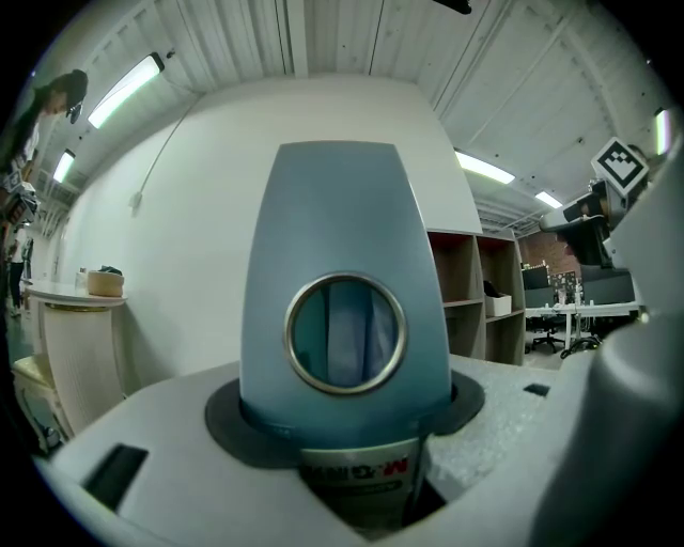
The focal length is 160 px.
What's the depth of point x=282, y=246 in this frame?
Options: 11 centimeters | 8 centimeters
8 centimeters

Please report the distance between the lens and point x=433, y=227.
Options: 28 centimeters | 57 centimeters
57 centimeters

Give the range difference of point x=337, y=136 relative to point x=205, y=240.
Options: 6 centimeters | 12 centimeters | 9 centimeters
12 centimeters

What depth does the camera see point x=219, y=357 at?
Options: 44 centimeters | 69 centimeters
44 centimeters

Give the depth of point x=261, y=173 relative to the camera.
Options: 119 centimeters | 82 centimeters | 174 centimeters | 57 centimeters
57 centimeters

